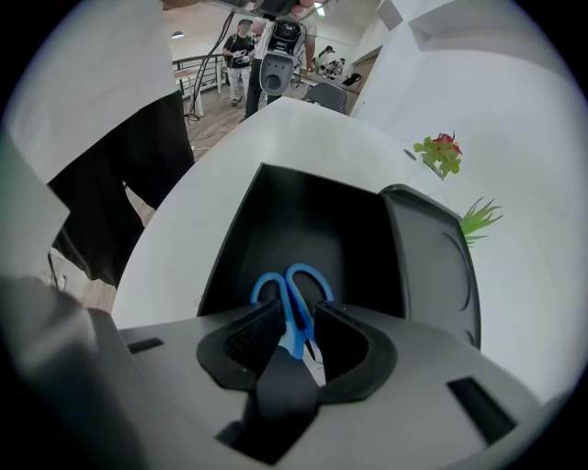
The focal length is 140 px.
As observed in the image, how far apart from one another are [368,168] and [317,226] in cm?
19.0

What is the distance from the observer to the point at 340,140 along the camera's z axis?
0.268 meters

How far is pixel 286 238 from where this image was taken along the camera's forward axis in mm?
140

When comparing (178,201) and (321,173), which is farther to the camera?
(321,173)

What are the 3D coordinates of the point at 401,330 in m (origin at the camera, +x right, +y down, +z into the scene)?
(0.052, 0.048, 0.050)

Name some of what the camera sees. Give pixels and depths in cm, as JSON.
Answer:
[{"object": "open black box", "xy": [231, 249], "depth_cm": 8.9}]

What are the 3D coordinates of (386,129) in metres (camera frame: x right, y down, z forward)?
(0.595, -0.688, 0.696)

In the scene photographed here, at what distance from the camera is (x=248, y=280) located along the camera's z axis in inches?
4.69

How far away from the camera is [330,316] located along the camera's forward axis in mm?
89

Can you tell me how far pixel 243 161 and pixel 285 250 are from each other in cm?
14.6

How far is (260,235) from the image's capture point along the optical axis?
136 millimetres

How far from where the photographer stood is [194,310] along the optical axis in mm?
95

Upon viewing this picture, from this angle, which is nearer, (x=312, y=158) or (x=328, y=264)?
(x=328, y=264)

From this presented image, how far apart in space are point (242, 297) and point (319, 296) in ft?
0.226

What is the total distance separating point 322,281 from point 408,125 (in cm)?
88.9

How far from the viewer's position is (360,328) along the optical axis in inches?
2.46

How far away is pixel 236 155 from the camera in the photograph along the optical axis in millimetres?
184
